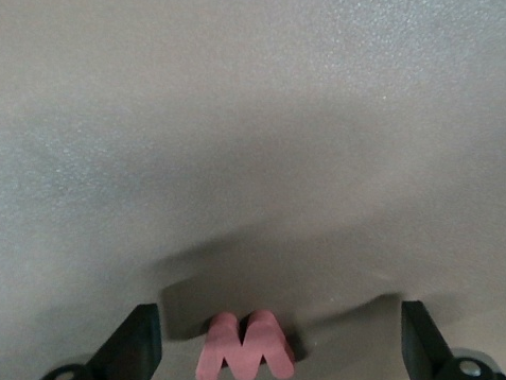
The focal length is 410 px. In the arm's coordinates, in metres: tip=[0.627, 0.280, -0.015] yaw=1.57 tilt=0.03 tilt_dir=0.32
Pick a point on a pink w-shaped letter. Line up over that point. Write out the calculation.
Pink w-shaped letter: pixel (245, 346)
Spot straight below the gripper: (281, 308)
Error right in the image ≈ -0.013 m
Error up in the image ≈ -0.004 m
Image right, in the arm's axes = (cos(yaw), sin(yaw)) = (cos(1.57), sin(1.57)) = (0.001, 1.000)
Image up, in the arm's axes = (-sin(yaw), cos(yaw)) = (-1.000, 0.001)
Move = error right · image right + error up · image up = -0.013 · (0.001, 1.000) + (-0.004) · (-1.000, 0.001) = (0.004, -0.013) m
Goal = tip + move = (0.627, 0.280) + (0.004, -0.013) = (0.631, 0.267) m
Distance to move = √(0.004² + (-0.013)²) = 0.014 m
Lined up before the move (within 0.02 m)? 0.014 < 0.02, so yes
